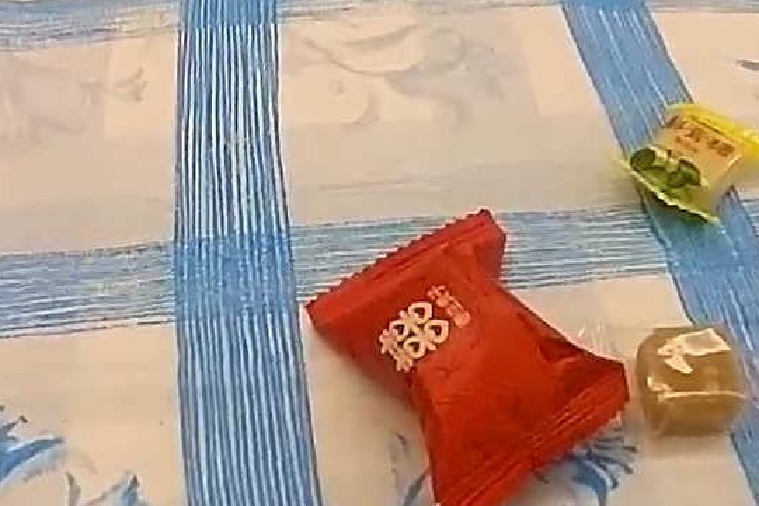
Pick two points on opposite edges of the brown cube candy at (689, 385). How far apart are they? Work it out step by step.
True span ≈ 2.4 cm
Edge pixels: (686, 325), (692, 436)
Span in the image = √((692 − 686)² + (436 − 325)²) = 111 px
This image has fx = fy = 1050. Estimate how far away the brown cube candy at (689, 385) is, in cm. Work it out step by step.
Distance from the camera = focal length × true span / span in the image = 1050 × 2.4 / 111 = 22.7 cm
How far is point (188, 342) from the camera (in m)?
0.227
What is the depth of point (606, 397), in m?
0.210
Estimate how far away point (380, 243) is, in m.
0.249
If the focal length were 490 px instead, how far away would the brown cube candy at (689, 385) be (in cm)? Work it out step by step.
Distance from the camera = focal length × true span / span in the image = 490 × 2.4 / 111 = 10.6 cm
